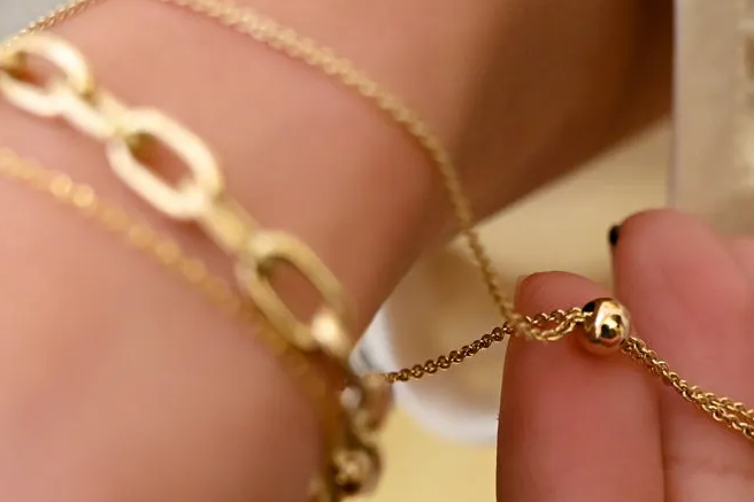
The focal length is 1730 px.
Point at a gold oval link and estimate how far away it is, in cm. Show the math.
Pixel: (279, 310)
Edge pixels: (251, 238), (347, 360)
Apparent size = √((347 − 251)² + (360 − 238)²) = 155 px
Actual size ≈ 1.1 cm
Distance = focal length × actual size / apparent size = 1730 × 1.1 / 155 = 12.3 cm
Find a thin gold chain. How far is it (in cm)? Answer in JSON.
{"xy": [463, 216], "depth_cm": 14.9}
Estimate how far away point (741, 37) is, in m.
0.186
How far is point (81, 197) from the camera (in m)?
0.126
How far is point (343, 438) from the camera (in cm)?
13.2
